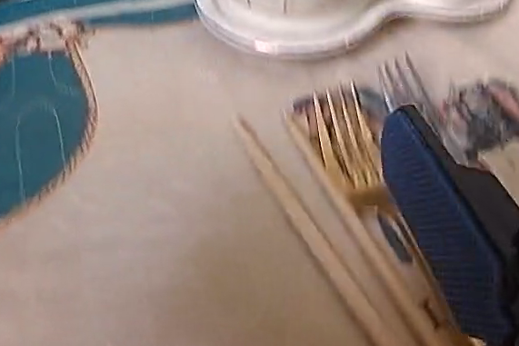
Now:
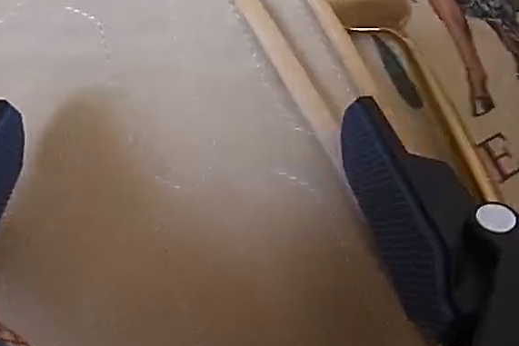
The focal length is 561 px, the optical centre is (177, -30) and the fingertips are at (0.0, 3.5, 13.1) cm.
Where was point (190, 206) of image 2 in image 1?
[248, 337]
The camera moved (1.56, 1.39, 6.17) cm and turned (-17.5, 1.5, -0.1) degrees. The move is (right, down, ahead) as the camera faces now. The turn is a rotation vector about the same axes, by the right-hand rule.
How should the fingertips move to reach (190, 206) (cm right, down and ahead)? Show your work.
In image 1: (248, 337)
Lens distortion: too large to triangulate
Depth by eye ~ 12.0 cm
Right of the camera ~ 0.3 cm
Down from the camera ~ 5.4 cm
From the fingertips = (right, down, depth) - fingertips = (0.3, 5.4, 12.0) - (0.0, 3.5, 13.1) = (0.3, 1.9, -1.1) cm
Is that point where the fingertips would close? maybe
